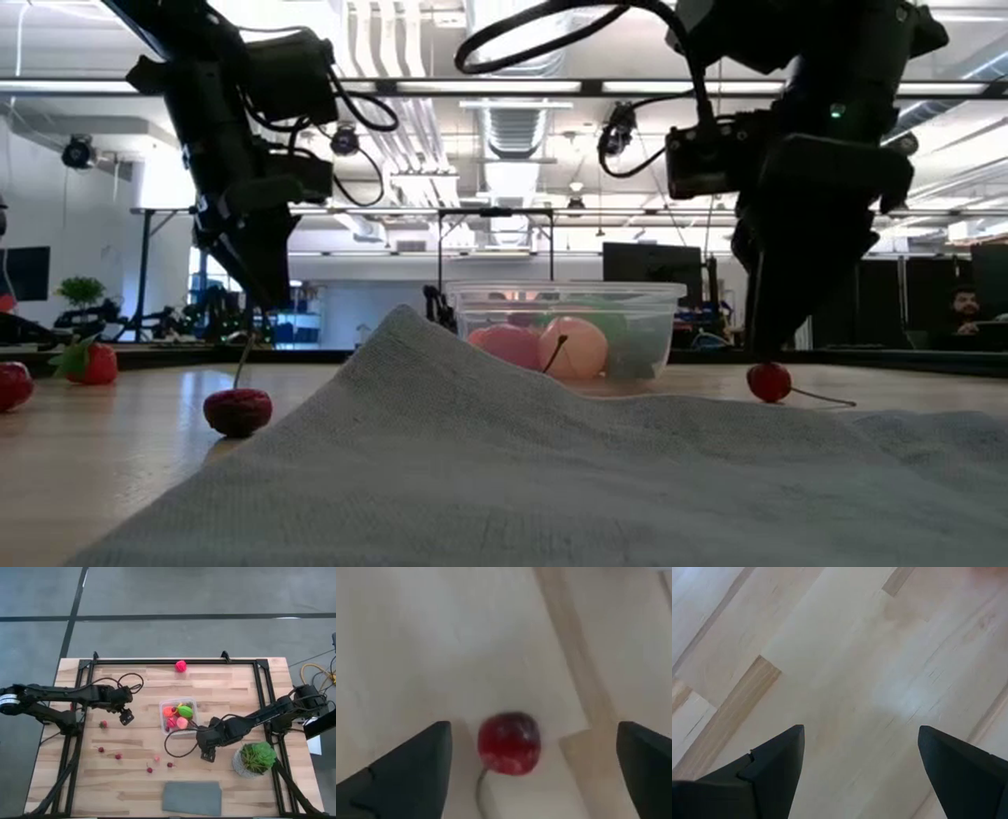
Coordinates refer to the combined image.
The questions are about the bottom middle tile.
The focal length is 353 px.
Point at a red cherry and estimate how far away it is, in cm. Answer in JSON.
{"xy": [510, 743], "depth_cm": 12.4}
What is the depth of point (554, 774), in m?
0.133
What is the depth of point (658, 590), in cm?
13.1
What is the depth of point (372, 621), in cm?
13.3
